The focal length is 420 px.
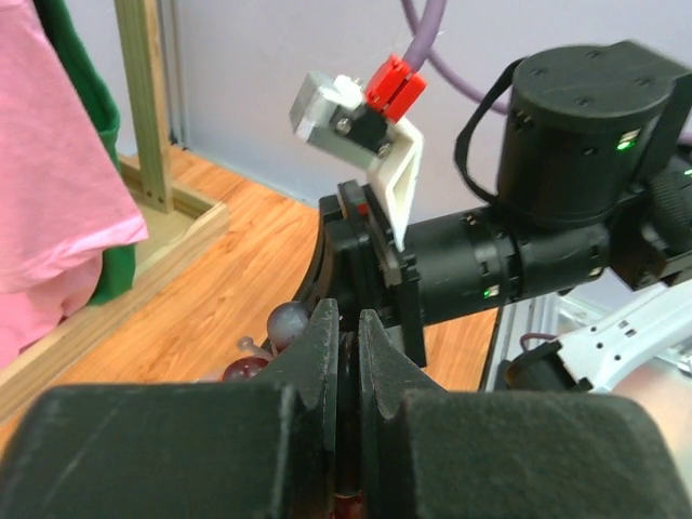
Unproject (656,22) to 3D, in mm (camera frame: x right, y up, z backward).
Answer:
(355, 281, -487)

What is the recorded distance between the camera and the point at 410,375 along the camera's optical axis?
0.282 ft

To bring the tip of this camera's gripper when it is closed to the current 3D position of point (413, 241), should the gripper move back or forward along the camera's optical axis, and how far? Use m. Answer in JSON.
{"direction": "forward", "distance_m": 0.063}

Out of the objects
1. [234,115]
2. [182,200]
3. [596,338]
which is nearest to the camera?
[596,338]

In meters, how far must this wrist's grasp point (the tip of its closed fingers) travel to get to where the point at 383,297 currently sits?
0.058

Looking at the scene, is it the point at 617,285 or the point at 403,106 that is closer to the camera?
the point at 403,106

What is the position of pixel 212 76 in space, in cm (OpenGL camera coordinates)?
(-25.8, 34.5, -77.2)

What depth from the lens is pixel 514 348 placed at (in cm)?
63.3

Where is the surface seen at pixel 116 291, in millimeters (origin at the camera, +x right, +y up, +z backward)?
(-266, -32, -472)

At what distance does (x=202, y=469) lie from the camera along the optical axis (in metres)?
0.030

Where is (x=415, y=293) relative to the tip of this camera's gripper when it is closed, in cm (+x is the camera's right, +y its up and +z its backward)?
(2.9, 0.5, -4.1)

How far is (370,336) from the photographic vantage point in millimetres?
111

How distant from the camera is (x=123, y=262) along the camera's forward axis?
44.9 centimetres

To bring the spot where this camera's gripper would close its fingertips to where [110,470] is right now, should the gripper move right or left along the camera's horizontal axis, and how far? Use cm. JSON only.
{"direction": "left", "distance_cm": 1.7}

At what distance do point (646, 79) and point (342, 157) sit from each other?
0.120 meters

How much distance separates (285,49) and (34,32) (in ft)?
1.650

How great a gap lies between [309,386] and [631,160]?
6.46 inches

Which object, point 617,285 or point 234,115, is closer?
point 617,285

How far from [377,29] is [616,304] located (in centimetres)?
60.6

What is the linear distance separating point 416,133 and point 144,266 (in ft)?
1.552

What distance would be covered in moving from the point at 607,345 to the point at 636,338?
0.084 ft

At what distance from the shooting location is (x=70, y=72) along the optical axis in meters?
0.298

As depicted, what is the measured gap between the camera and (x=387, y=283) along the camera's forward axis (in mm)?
187

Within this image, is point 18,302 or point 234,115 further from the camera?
point 234,115

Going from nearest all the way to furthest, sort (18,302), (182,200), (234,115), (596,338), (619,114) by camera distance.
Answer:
(619,114)
(596,338)
(18,302)
(182,200)
(234,115)

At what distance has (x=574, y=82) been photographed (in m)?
0.163

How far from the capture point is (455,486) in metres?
0.030
